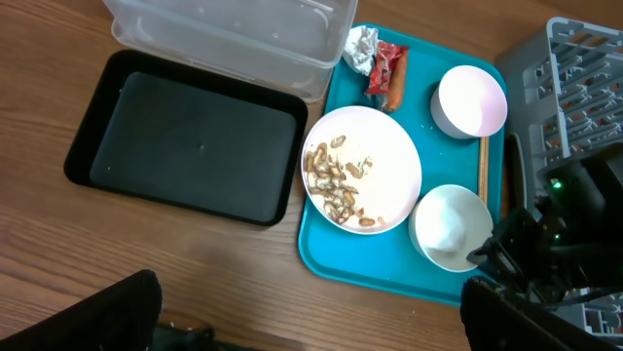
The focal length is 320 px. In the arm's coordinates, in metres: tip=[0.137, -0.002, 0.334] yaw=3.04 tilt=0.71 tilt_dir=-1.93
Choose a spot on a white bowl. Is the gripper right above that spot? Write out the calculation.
White bowl: at (451, 211)
Spot straight below the gripper: (256, 258)
Error right in the image ≈ 0.288 m
Error up in the image ≈ 0.071 m
Image right, in the arm's axes = (cos(yaw), sin(yaw)) = (cos(3.04), sin(3.04)) = (-0.995, 0.101)
Image up, in the arm's axes = (-sin(yaw), cos(yaw)) = (-0.101, -0.995)
Move = error right * image right + error up * image up = 0.288 * (-0.995, 0.101) + 0.071 * (-0.101, -0.995) = (-0.294, -0.042) m
New position = tip + move = (0.137, -0.002) + (-0.294, -0.042) = (-0.157, -0.044) m
Distance to move = sqrt((-0.294)^2 + (-0.042)^2) = 0.297 m
Lined up (within 0.02 m)? 0.297 >= 0.02, so no
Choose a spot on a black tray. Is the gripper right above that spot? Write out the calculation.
Black tray: at (189, 136)
Spot straight below the gripper: (256, 258)
Error right in the image ≈ -0.101 m
Error up in the image ≈ 0.164 m
Image right, in the arm's axes = (cos(yaw), sin(yaw)) = (cos(3.04), sin(3.04)) = (-0.995, 0.101)
Image up, in the arm's axes = (-sin(yaw), cos(yaw)) = (-0.101, -0.995)
Move = error right * image right + error up * image up = -0.101 * (-0.995, 0.101) + 0.164 * (-0.101, -0.995) = (0.084, -0.173) m
New position = tip + move = (0.137, -0.002) + (0.084, -0.173) = (0.221, -0.175) m
Distance to move = sqrt(0.084^2 + (-0.173)^2) = 0.192 m
Lined up (within 0.02 m)? 0.192 >= 0.02, so no
